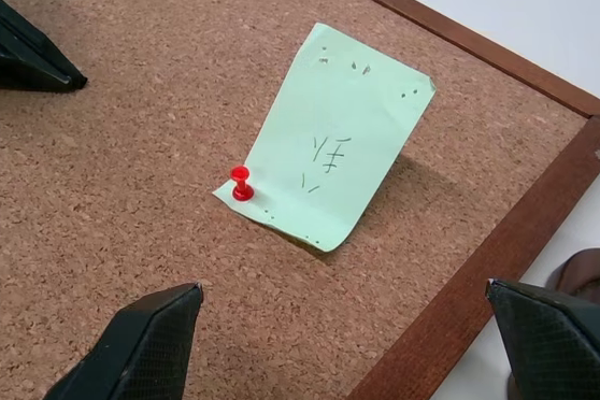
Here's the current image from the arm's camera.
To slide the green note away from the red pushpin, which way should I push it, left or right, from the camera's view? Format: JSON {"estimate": "right"}
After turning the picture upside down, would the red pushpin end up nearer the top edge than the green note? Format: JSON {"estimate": "yes"}
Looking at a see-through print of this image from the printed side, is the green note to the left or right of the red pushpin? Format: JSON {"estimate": "right"}
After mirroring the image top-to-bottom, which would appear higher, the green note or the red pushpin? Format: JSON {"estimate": "the red pushpin"}
